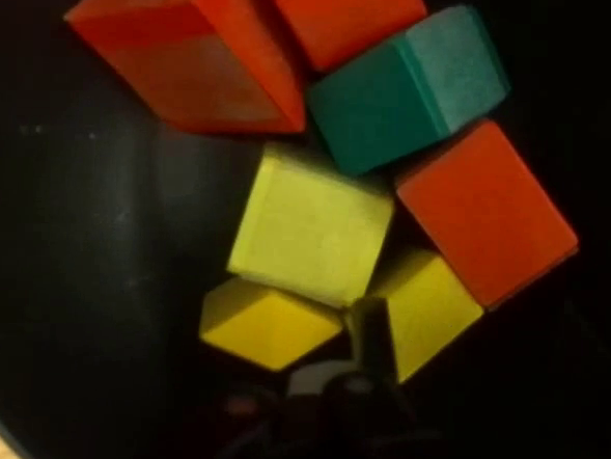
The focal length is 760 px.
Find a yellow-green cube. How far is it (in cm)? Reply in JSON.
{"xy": [312, 223], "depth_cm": 17.9}
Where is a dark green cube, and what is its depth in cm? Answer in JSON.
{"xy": [412, 89], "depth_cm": 16.1}
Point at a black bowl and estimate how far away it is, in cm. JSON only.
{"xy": [28, 324], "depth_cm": 16.1}
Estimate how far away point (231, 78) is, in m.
0.16
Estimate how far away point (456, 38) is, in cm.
16.5
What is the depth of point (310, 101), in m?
0.17
